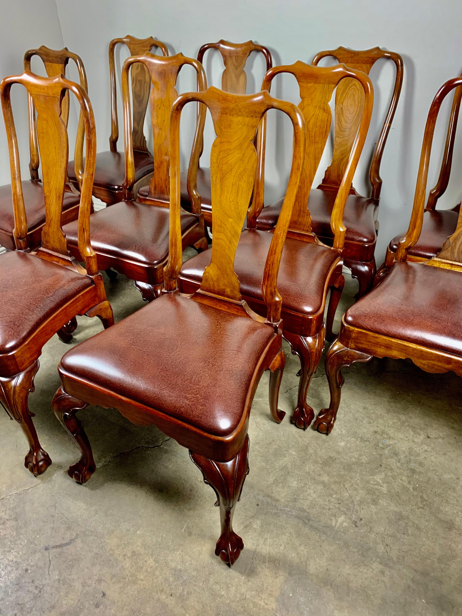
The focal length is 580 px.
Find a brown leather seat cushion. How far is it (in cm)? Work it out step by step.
Pixel: (177, 361)
Endpoints: (68, 352), (255, 368)
Apparent size = √((255 − 68)² + (368 − 352)²) = 188 px
Actual size ≈ 44.1 cm
Depth = focal length × actual size / apparent size = 580 × 44.1 / 188 = 136.1 cm
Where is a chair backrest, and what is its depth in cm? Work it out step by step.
Pixel: (234, 191)
Endpoints: (228, 305), (238, 95)
Apparent size = √((238 − 228)² + (305 − 95)²) = 210 px
Actual size ≈ 51.9 cm
Depth = focal length × actual size / apparent size = 580 × 51.9 / 210 = 143.3 cm
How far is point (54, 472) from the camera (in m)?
1.66
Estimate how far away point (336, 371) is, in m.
1.67
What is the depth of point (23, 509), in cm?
155.6
